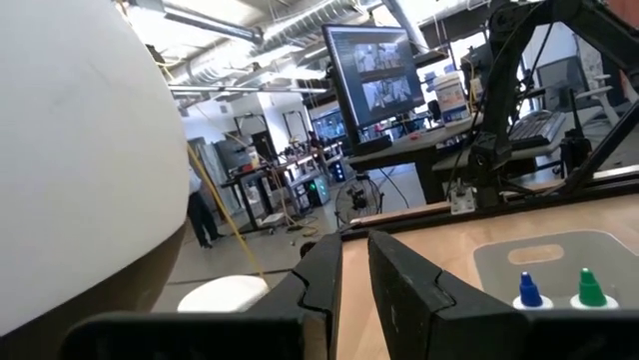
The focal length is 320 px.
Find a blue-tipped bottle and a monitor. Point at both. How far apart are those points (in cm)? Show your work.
Blue-tipped bottle: pixel (531, 300), depth ≈ 24.3 cm
Monitor: pixel (369, 49), depth ≈ 137.7 cm
Offset across the image ≈ 66.1 cm
Depth offset = 137.7 - 24.3 = 113.4 cm
Total distance = √(offset across the image² + depth offset²) = √(66.1² + 113.4²) = 131.3 cm
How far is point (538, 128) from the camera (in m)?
0.941
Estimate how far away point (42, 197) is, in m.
0.078
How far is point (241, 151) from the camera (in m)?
4.536
